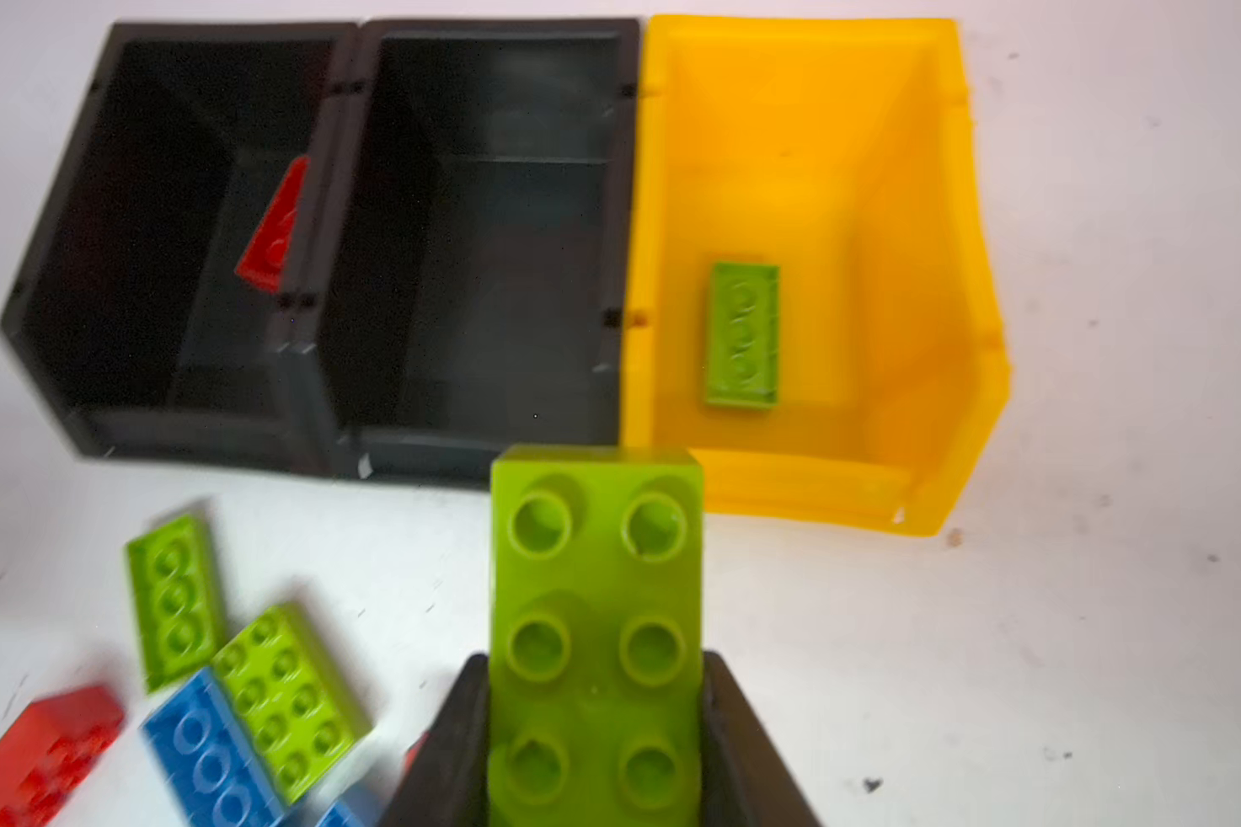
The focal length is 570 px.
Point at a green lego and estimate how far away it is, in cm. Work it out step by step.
Position in the image: (594, 514)
Endpoints: (490, 658), (701, 660)
Span in the image = √((701 - 490)² + (660 - 658)²) = 211 px
Real span ≈ 3.0 cm
Depth = focal length × real span / span in the image = 570 × 3.0 / 211 = 8.1 cm
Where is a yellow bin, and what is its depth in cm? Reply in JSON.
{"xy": [802, 125], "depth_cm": 25.8}
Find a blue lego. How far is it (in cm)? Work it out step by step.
Position in the image: (229, 802)
Endpoints: (174, 792), (253, 751)
Span in the image = √((253 - 174)² + (792 - 751)²) = 89 px
Real span ≈ 3.5 cm
Depth = focal length × real span / span in the image = 570 × 3.5 / 89 = 22.4 cm
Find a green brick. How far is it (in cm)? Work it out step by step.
Position in the image: (302, 717)
Endpoints: (245, 629), (329, 767)
Span in the image = √((329 - 245)² + (767 - 629)²) = 162 px
Real span ≈ 6.2 cm
Depth = focal length × real span / span in the image = 570 × 6.2 / 162 = 21.8 cm
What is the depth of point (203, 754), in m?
0.223
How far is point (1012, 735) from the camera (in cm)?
21.8
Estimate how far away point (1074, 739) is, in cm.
21.6
